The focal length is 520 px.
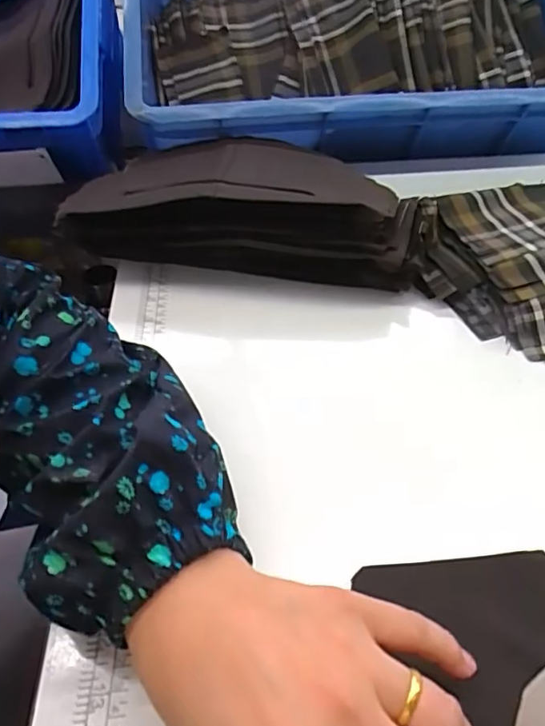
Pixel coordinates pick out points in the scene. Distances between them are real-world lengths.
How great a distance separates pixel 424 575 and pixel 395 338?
185 millimetres

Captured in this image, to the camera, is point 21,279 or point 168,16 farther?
point 168,16

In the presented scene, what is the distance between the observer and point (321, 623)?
21.4 centimetres

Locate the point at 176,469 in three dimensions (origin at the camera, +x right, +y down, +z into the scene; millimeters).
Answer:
(-43, 48, 242)

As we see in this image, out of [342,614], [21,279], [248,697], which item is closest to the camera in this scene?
[248,697]

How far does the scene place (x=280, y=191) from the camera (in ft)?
1.382

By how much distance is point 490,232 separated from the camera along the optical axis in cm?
44.0

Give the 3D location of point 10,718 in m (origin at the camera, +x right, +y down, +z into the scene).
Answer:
(-0.179, 0.243, 0.375)

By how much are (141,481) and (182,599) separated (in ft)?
0.169

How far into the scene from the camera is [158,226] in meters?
0.415

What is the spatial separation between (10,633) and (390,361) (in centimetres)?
33.9

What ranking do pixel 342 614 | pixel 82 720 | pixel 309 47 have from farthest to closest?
pixel 309 47 > pixel 82 720 > pixel 342 614

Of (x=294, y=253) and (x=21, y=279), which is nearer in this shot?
(x=21, y=279)

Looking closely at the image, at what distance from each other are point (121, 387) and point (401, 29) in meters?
0.536

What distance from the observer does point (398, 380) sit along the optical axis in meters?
0.410

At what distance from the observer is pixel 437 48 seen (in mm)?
587

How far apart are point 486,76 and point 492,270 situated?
31.7cm

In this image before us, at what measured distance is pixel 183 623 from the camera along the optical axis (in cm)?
21.6

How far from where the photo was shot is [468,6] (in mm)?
596

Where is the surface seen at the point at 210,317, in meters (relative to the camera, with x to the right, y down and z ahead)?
(-0.051, -0.038, 0.431)

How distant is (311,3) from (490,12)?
8.58 inches

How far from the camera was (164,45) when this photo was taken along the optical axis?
604 millimetres

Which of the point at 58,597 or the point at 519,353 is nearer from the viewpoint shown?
the point at 58,597
